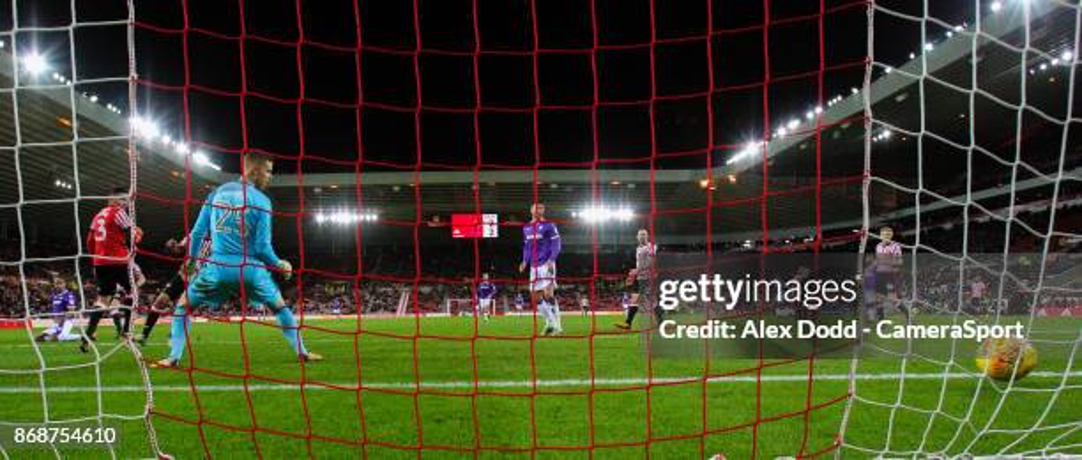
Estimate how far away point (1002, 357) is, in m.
4.531
